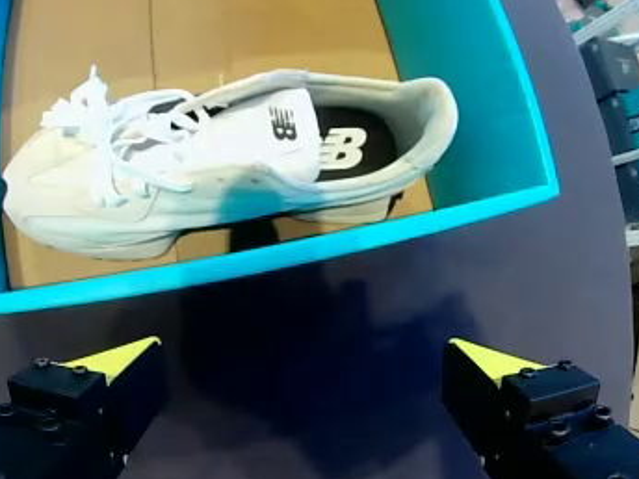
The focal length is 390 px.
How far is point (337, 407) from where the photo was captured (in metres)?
0.30

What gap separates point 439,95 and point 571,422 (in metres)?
0.17

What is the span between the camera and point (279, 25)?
297mm

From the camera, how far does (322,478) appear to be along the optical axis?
29.3 cm

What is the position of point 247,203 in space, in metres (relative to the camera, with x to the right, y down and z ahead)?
(-0.035, -0.018, 0.191)

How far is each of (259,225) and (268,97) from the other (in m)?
0.12

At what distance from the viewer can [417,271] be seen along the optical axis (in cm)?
32.2

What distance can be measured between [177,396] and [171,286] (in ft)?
0.56

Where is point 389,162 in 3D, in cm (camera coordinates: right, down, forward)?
(4.8, -5.2, 26.2)

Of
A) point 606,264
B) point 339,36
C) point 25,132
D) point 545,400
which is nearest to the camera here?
point 545,400

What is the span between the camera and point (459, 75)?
248 millimetres

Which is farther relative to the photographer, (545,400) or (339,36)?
(339,36)

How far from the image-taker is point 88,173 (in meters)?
0.18

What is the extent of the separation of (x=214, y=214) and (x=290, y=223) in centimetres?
10.1

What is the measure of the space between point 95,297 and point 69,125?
109 millimetres

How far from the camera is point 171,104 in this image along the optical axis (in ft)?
0.62

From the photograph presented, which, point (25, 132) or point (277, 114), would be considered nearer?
point (277, 114)

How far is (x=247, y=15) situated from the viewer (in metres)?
0.29

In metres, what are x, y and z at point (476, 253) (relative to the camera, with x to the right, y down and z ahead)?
(0.143, 0.015, 0.338)

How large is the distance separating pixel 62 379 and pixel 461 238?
324mm

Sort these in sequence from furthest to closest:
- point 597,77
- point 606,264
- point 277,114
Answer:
point 597,77 > point 606,264 > point 277,114

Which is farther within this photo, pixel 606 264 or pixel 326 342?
pixel 606 264

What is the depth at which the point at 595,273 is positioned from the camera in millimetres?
385
